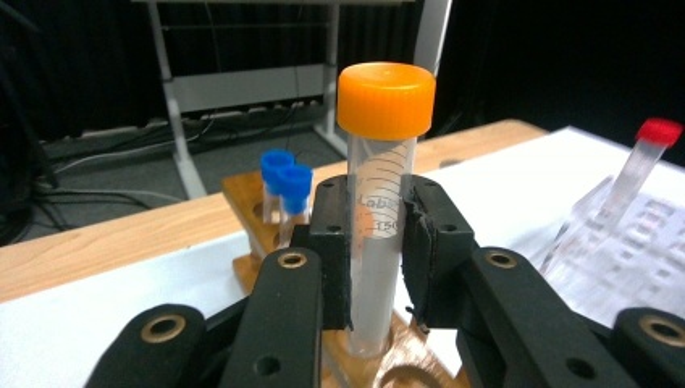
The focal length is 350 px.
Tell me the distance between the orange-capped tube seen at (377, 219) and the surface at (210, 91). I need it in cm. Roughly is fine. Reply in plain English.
The distance is about 164 centimetres.
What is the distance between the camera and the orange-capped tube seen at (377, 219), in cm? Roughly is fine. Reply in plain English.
8 centimetres.
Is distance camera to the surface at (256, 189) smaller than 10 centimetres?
no
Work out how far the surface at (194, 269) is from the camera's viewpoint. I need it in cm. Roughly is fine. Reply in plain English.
The camera is 27 centimetres from the surface at (194, 269).
